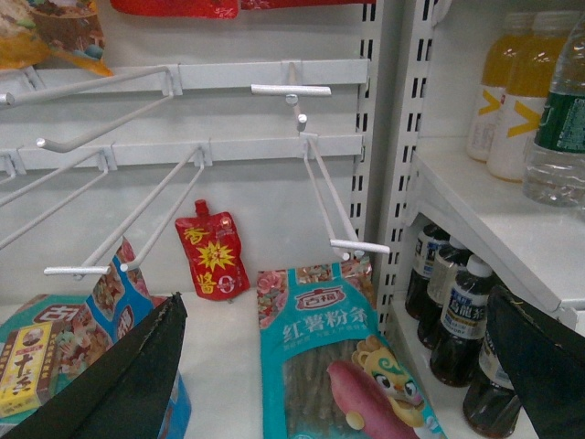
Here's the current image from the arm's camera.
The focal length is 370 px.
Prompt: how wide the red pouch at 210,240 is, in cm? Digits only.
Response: 9.0

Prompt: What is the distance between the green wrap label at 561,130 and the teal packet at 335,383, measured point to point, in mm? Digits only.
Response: 361

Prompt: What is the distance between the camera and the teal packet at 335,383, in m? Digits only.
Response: 0.433

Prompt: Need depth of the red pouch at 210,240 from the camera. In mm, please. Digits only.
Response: 596

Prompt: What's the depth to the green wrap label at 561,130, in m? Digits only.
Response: 0.361

